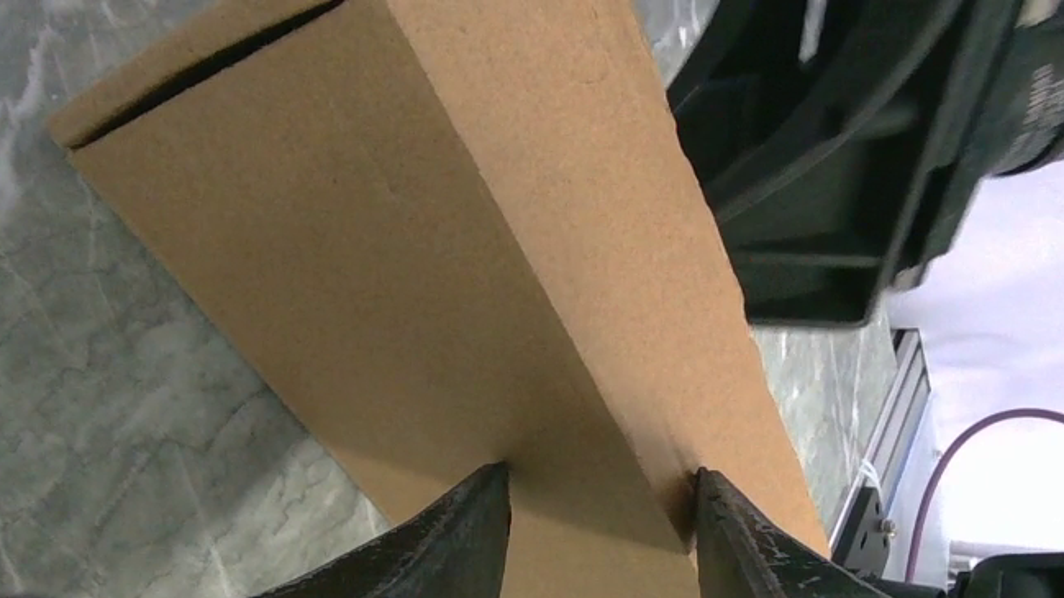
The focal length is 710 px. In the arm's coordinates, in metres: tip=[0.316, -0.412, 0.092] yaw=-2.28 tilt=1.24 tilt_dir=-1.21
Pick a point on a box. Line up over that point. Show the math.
Box: at (397, 176)
Where the gripper would land: (600, 480)
Offset right in the picture ≈ -0.056 m
Offset up in the picture ≈ 0.047 m
Picture right, in the arm's axes = (cos(yaw), sin(yaw)) = (cos(-2.28), sin(-2.28)) = (-0.651, -0.759)
Picture up, in the arm's axes = (-sin(yaw), cos(yaw)) = (0.759, -0.651)
Move = offset right × picture right + offset up × picture up = -0.056 × (-0.651, -0.759) + 0.047 × (0.759, -0.651) = (0.072, 0.012) m
New position = tip + move = (0.316, -0.412) + (0.072, 0.012) = (0.388, -0.400) m
Distance to move = √(0.072² + 0.012²) = 0.073 m
Lined up before the move (within 0.02 m)? 0.073 ≥ 0.02, so no
